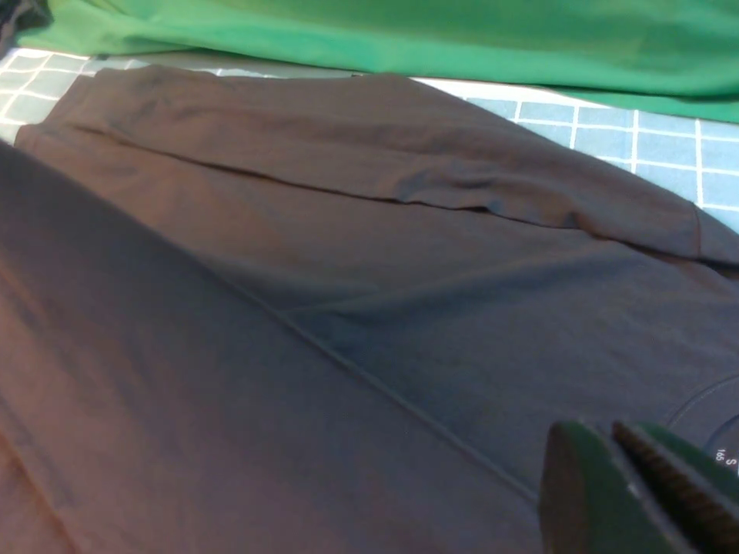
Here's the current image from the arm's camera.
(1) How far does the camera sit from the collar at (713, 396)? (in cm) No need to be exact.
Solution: 43 cm from the camera.
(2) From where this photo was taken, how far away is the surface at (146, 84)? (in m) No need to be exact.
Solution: Estimated at 0.65 m.
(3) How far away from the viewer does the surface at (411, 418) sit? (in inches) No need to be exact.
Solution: Somewhere near 17 in.
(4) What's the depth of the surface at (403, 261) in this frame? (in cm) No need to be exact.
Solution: About 51 cm from the camera.
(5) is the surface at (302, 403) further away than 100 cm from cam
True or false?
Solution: false
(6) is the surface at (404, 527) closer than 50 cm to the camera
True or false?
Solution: true
